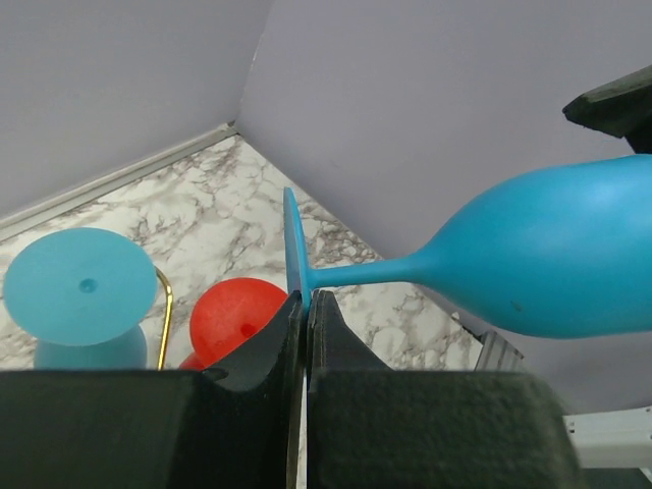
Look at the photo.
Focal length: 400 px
The range from the camera to pixel [352, 227] is 90.8 centimetres.
Pixel [613, 23] and pixel [506, 361] differ in depth, and the closer of them is pixel [613, 23].
Pixel [79, 66] lies at roughly 51.1 centimetres from the camera.
Relative to the camera, pixel [585, 263] sits at a depth of 14.5 centimetres.
The camera sees pixel [153, 20] at a depth of 55.2 centimetres.
In camera coordinates, pixel [294, 187] has a depth of 86.9 centimetres.
Between pixel [153, 20] and pixel [506, 361], the distance is 88.1 centimetres.
